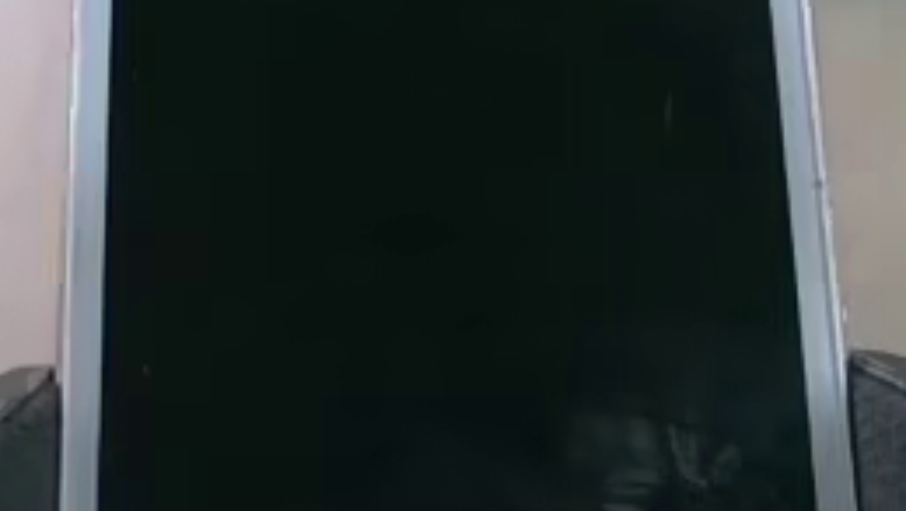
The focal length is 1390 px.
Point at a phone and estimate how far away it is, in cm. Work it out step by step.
Location: (435, 197)
Edge pixels: (71, 203), (823, 203)
Apparent span = 823 − 71 = 752 px
True span ≈ 5.8 cm
Depth = focal length × true span ÷ apparent span = 1390 × 5.8 ÷ 752 = 10.7 cm
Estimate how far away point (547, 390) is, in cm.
10.4
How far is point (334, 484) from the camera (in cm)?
10.4
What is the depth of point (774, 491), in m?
0.10
